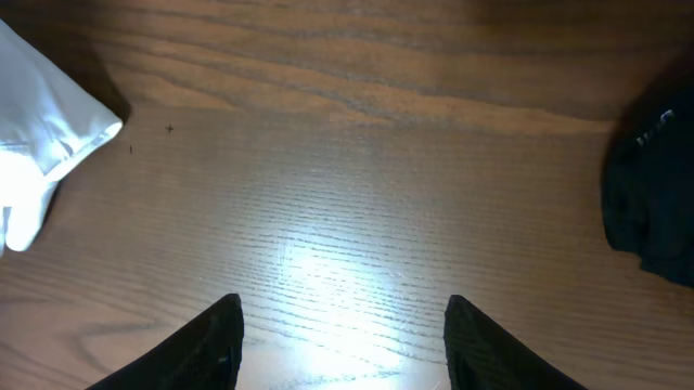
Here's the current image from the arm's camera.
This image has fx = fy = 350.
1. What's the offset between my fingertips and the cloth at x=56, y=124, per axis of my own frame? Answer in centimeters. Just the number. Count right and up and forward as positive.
(-19.5, +1.6, +16.0)
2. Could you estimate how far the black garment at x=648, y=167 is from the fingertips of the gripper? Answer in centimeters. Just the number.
17.7
